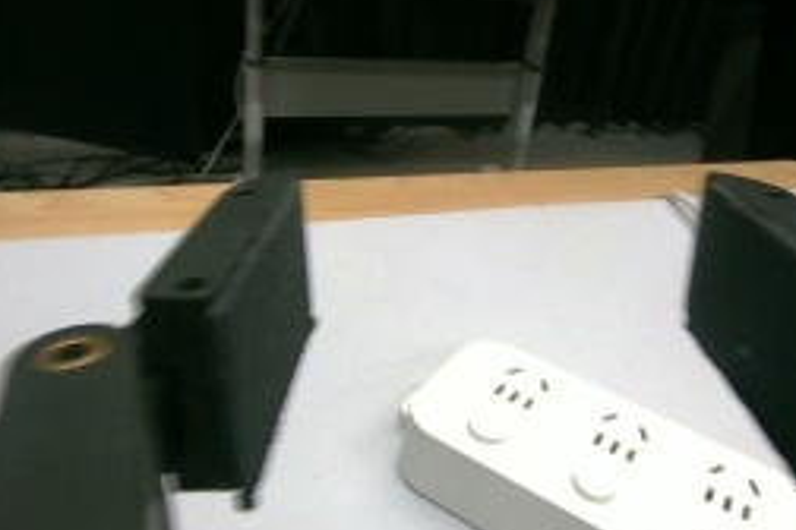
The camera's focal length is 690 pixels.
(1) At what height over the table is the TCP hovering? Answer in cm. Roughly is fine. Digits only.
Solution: 15
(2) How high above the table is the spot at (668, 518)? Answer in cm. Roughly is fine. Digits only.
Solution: 3
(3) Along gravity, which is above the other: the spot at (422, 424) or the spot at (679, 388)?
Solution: spot at (422, 424)
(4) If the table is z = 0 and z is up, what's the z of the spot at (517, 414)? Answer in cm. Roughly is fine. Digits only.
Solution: 3
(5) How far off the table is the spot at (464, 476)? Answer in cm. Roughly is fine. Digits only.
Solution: 2
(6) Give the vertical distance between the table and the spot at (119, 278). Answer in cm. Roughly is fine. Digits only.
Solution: 0
